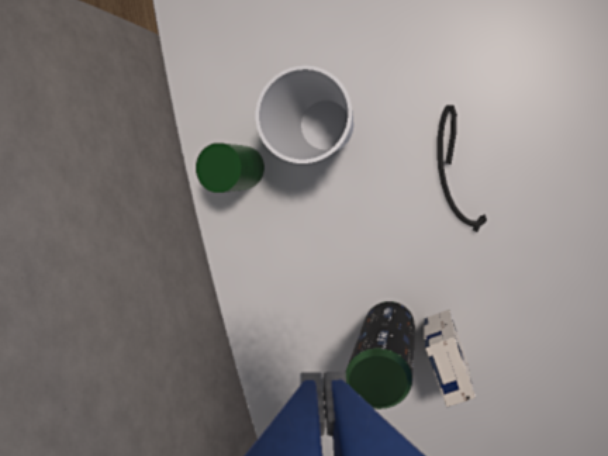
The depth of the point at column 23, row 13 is 25.4 in.
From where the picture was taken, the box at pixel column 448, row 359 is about 14.1 in away.
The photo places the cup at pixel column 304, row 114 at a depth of 17.2 in.
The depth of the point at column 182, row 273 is 41.5 in.
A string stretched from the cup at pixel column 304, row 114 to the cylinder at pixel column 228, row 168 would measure 3.9 in.
